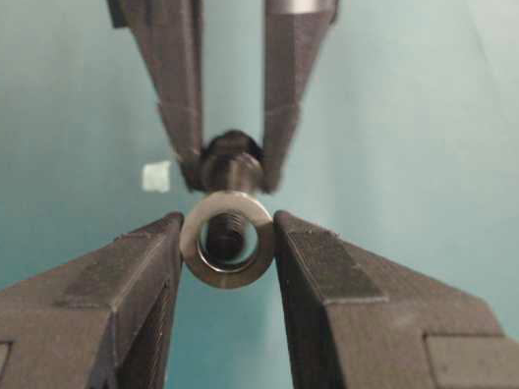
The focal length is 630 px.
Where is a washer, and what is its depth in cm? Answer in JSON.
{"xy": [228, 240], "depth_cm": 15.8}
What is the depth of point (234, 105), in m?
0.292
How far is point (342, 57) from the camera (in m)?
0.318
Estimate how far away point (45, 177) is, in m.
0.258
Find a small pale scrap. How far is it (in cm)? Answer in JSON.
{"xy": [155, 176], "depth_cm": 26.4}
